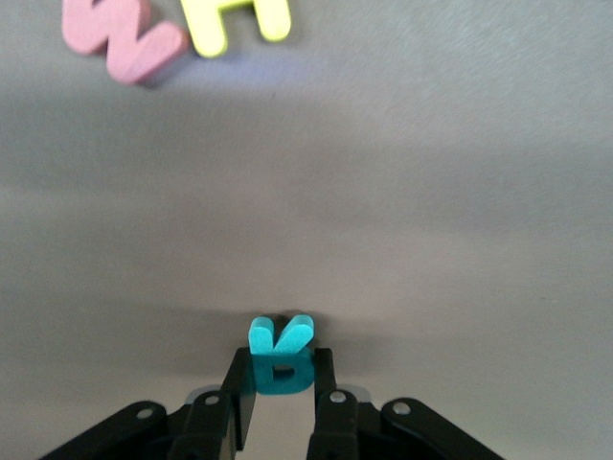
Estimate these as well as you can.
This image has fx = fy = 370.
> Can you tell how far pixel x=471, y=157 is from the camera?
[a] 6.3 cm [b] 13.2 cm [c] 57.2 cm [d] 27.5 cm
b
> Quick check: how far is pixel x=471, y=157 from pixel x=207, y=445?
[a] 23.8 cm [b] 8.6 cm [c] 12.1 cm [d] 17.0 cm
c
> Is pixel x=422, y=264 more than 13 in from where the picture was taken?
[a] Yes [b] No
b
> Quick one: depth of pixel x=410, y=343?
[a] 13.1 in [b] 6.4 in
b
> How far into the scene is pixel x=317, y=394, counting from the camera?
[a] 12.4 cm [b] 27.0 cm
a
